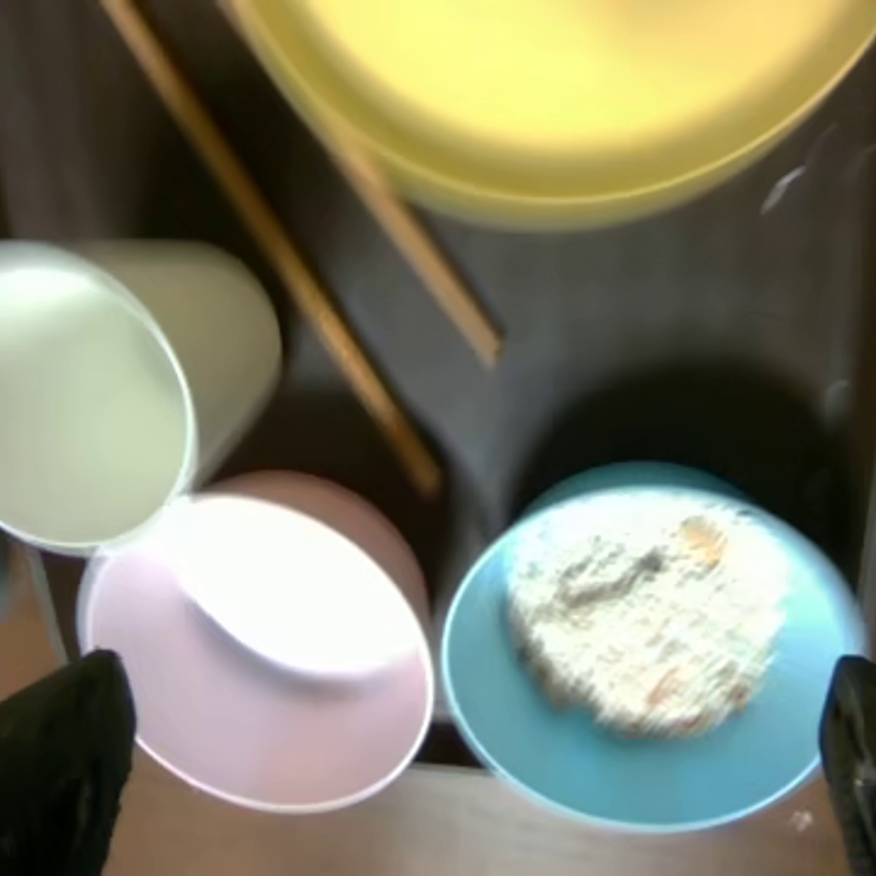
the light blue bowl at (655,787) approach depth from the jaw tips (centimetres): 12
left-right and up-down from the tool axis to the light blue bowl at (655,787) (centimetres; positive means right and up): (6, -14)
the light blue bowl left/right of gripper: right
